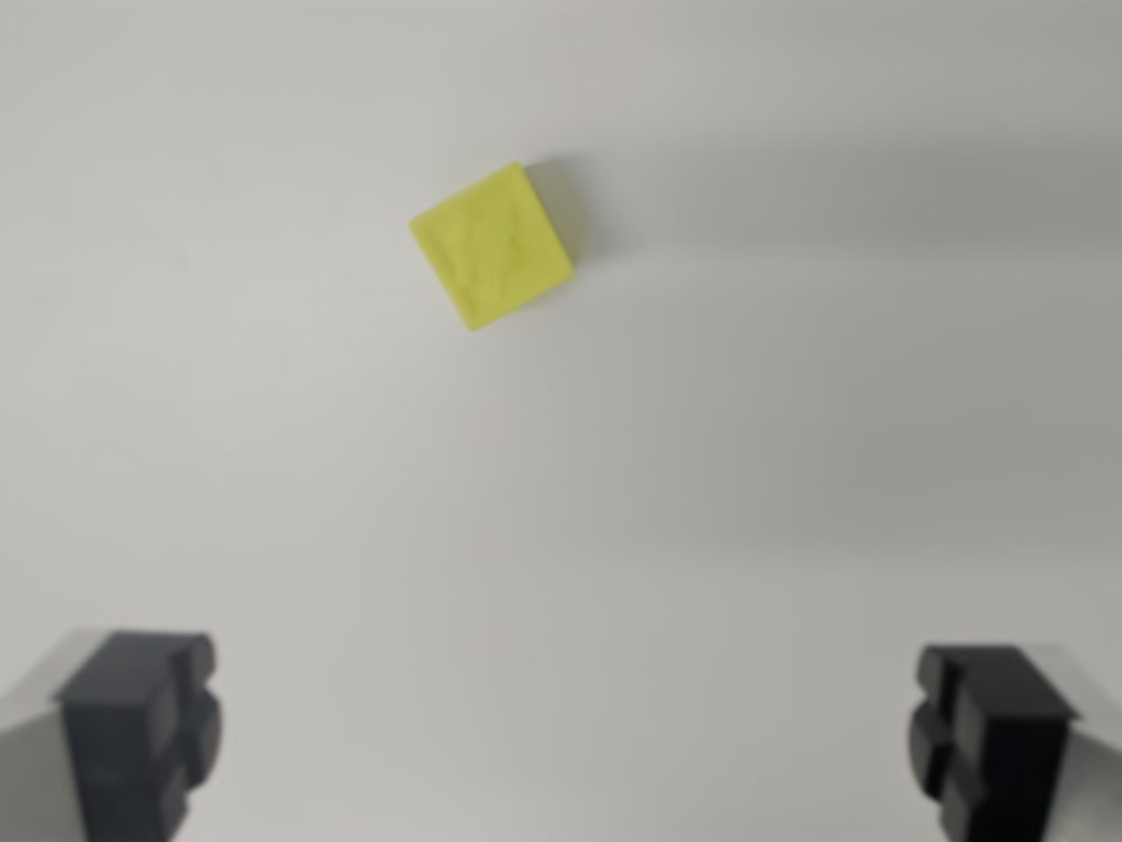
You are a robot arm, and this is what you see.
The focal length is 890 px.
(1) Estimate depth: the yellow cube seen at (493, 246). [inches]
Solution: Approx. 15.1 in.
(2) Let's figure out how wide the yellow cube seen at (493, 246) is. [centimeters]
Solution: Approx. 5.5 cm.
